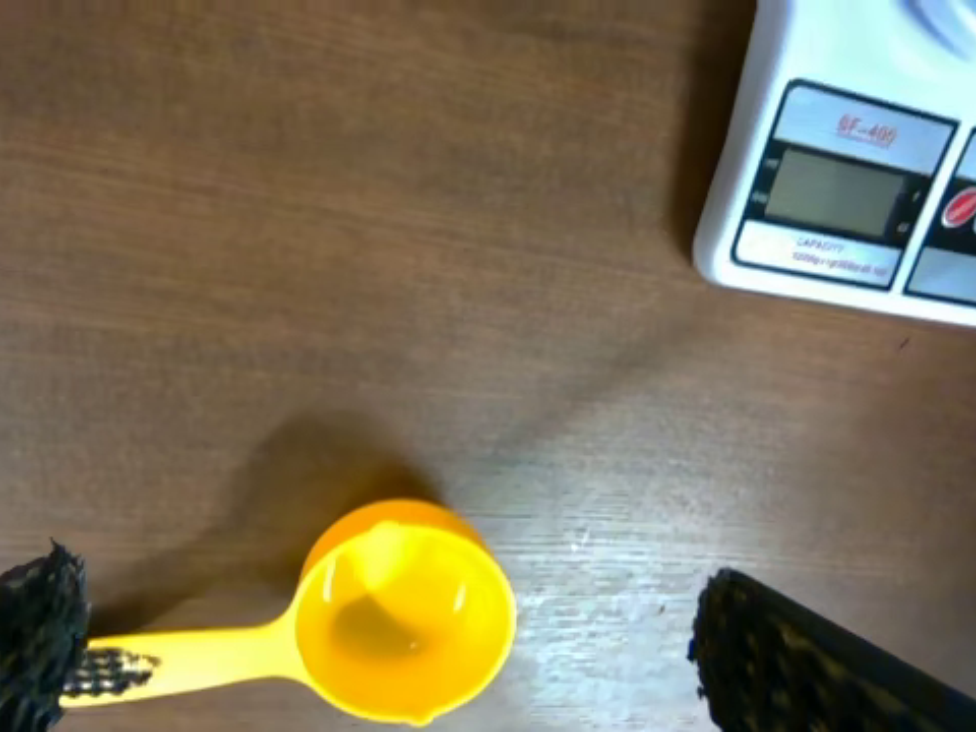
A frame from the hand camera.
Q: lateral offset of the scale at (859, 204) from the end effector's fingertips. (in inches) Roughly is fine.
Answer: right: 6 in
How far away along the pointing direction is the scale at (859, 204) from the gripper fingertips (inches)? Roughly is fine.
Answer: about 6 in
